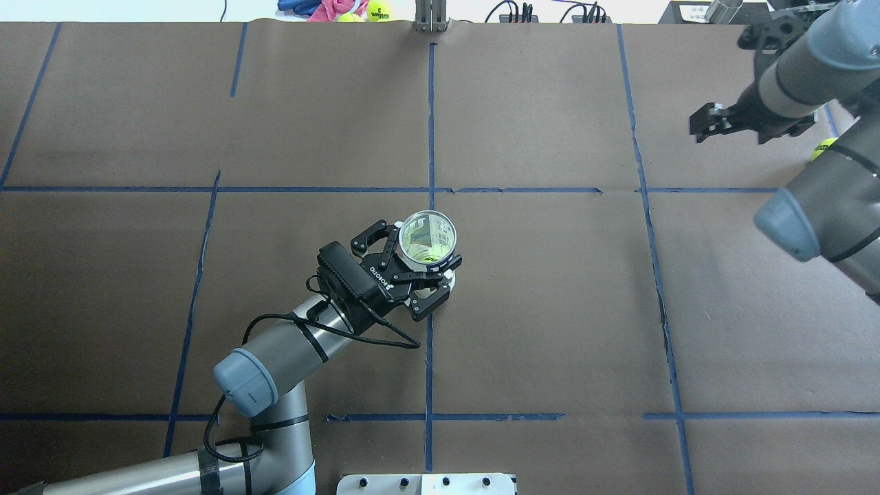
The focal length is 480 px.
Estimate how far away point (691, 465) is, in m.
0.734
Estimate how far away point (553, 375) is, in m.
0.784
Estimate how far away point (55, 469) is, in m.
0.720
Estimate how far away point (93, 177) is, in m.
0.896
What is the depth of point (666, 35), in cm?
103.3
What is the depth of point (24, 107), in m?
0.943
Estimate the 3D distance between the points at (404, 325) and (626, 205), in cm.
46.4
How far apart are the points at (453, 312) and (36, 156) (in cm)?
83.5
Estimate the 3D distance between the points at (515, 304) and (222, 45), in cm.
81.1
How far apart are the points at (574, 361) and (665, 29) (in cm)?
75.1
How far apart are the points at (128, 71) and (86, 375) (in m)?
0.607
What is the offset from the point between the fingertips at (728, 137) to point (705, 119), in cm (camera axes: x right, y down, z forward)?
-8.3, -0.6, -8.6
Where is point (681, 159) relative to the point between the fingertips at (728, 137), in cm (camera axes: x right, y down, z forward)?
1.1, 0.2, 17.1
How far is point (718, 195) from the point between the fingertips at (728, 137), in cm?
17.2
